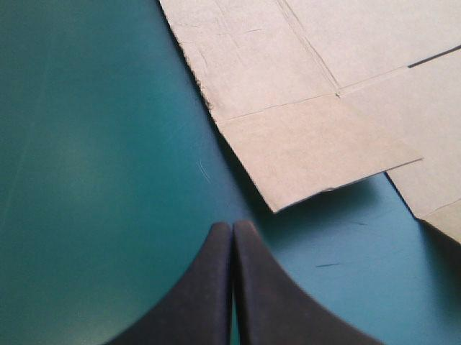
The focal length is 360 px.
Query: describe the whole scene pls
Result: A dark teal surface fills most of the view, with creased brown cardboard lying across the upper right. One cardboard flap sticks out toward the middle and casts a shadow on the surface. Dark gripper fingers come in from the bottom edge.
Query: Measured only along the gripper's pointing direction, how far away from the fingertips is the brown box seen at 310,144 in mm?
Result: Roughly 122 millimeters ahead of the tips.
Query: Is the brown box seen at 310,144 right of the gripper or left of it?
Result: Right, no doubt.
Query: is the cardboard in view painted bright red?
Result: No, the cardboard is plain brown.
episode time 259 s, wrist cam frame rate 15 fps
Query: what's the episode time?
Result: 259 s
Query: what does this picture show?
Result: A piece of flattened brown cardboard with folds and flaps lies on a dark teal surface, with a dark gripper at the bottom edge.
